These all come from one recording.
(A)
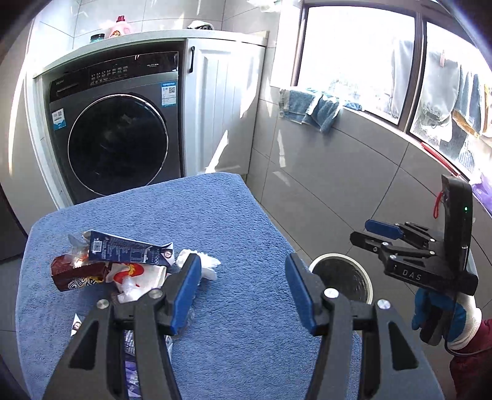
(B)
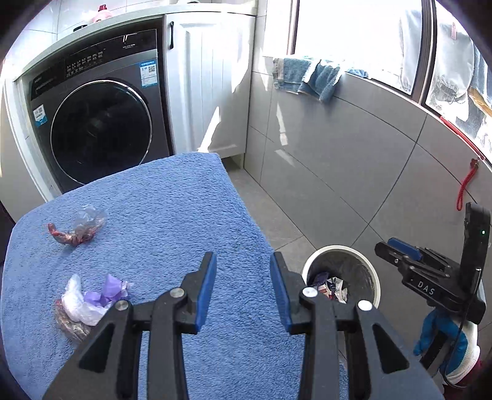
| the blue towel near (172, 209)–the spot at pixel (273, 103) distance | 666 mm |
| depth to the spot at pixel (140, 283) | 196 mm |
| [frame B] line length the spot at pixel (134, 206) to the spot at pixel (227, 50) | 768 mm |
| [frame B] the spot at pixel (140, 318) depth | 61 mm |
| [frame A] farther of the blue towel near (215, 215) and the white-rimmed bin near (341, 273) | the white-rimmed bin |
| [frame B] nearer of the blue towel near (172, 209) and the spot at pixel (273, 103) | the blue towel near (172, 209) |
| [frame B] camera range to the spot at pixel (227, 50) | 614 mm |
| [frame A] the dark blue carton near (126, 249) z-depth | 199 mm |
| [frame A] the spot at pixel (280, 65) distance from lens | 730 mm |
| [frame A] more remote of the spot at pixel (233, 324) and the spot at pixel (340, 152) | the spot at pixel (340, 152) |
